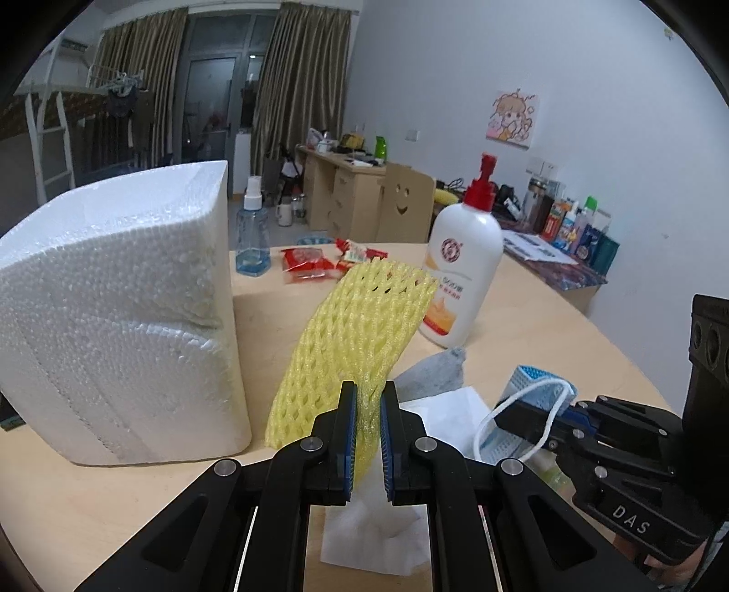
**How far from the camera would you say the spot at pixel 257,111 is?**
Roughly 242 cm from the viewpoint.

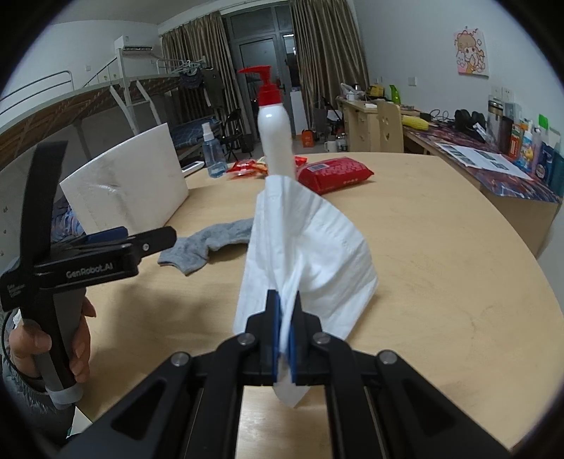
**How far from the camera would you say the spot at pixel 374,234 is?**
Roughly 24 cm from the viewpoint.

